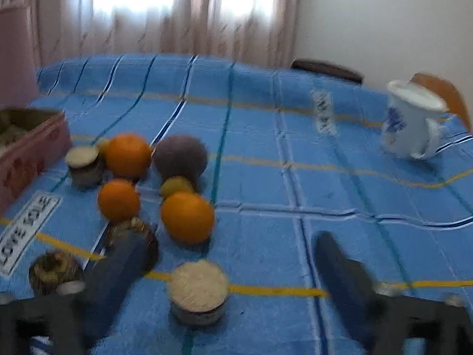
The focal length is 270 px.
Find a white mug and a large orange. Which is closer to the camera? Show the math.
White mug: pixel (411, 133), depth ≈ 31.1 cm
Large orange: pixel (186, 213), depth ≈ 17.8 cm
Depths: 17.8 < 31.1
Closer to the camera: large orange
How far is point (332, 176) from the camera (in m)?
0.273
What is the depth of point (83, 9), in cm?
90.2
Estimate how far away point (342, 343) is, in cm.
12.0
